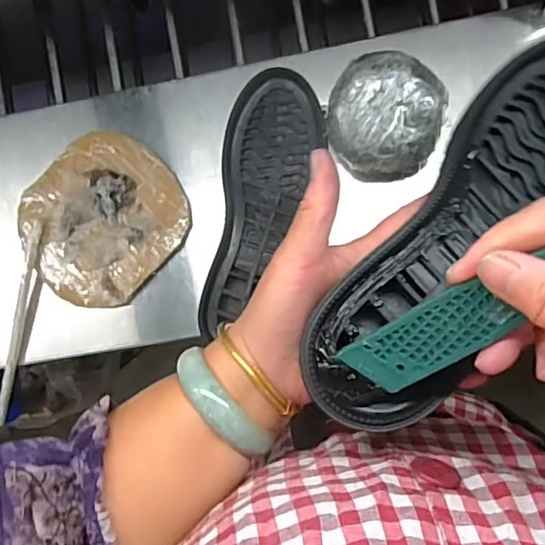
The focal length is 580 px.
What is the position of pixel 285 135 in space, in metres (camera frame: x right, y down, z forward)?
(0.013, -0.125, 0.531)

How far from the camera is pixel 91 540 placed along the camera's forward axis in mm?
274

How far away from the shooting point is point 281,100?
0.53m

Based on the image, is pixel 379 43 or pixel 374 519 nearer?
pixel 374 519

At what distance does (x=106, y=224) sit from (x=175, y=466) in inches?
12.00

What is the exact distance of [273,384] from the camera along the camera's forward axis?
29.8 centimetres

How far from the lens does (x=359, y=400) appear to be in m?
0.27

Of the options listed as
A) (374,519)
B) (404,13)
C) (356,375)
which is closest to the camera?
(374,519)

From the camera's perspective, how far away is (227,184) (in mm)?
526

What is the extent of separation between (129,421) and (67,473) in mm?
38

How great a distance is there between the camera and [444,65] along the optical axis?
1.728ft

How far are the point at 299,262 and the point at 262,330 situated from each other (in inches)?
1.53

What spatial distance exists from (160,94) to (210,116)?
0.05 m

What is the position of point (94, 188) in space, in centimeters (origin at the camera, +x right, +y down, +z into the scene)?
(-16.5, -7.9, 54.9)

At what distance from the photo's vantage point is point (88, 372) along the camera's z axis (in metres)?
0.94

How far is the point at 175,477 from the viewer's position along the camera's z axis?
0.972 ft

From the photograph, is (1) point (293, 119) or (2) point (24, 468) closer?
(2) point (24, 468)

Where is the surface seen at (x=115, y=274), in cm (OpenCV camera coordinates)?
(-14.4, 0.2, 54.4)

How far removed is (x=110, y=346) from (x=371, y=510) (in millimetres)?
375

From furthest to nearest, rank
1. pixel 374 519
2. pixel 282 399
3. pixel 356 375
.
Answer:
pixel 282 399, pixel 356 375, pixel 374 519

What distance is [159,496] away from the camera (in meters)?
0.29

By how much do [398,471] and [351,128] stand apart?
29.0 cm

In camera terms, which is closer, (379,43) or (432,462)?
(432,462)
